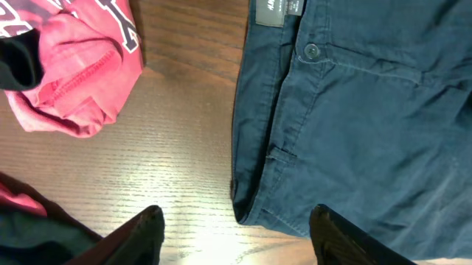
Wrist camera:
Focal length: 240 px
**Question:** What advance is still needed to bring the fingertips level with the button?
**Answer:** ~7.3 in

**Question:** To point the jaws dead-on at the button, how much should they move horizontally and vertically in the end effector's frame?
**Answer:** Right by 3.0 in, up by 1.6 in

